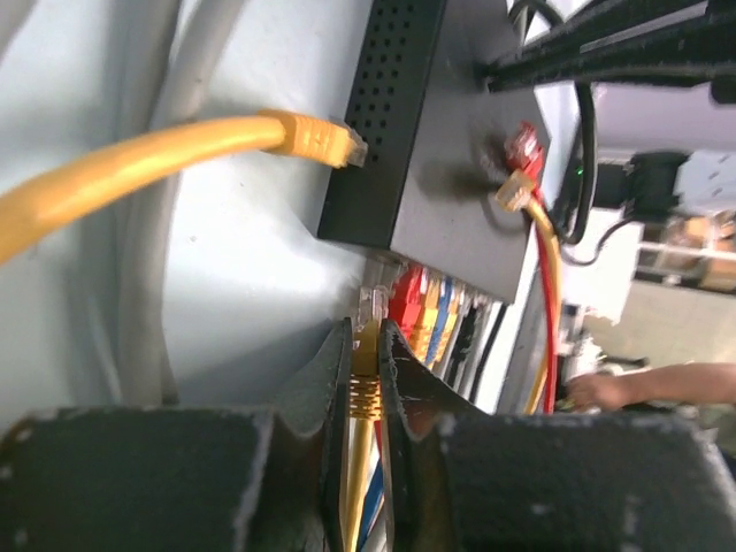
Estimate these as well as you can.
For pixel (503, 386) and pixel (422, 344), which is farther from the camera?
pixel (503, 386)
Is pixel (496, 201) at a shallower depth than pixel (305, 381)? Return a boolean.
false
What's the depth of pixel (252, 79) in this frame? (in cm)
11 centimetres
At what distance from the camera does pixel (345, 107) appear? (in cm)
15 centimetres
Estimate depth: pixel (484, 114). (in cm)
17 centimetres
